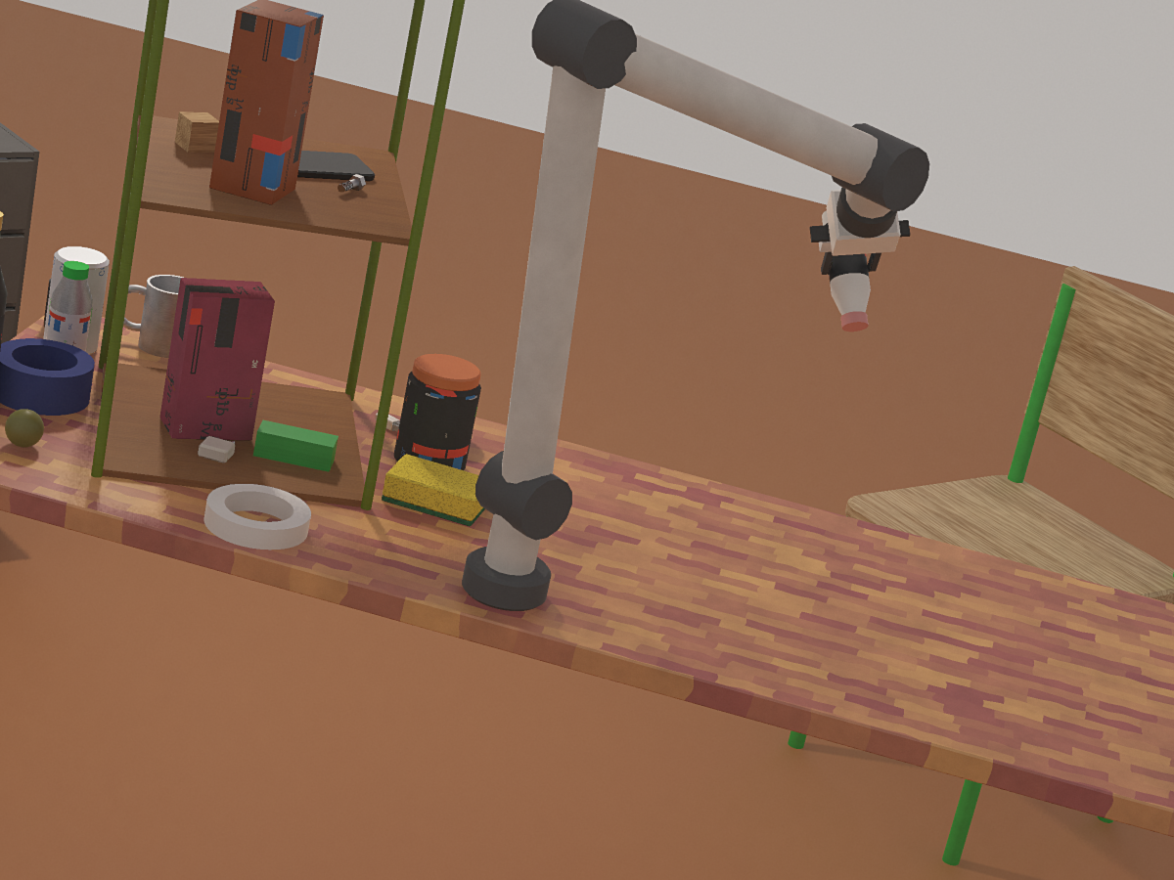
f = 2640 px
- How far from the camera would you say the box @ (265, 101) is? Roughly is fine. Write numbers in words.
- two hundred eighty-three centimetres
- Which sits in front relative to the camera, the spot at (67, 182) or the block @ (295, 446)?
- the block @ (295, 446)
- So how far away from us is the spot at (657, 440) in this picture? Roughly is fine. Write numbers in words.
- five hundred sixty-five centimetres
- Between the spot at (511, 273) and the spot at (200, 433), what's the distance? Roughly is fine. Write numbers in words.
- three hundred forty-seven centimetres
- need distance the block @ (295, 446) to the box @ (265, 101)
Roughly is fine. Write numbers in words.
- forty-two centimetres
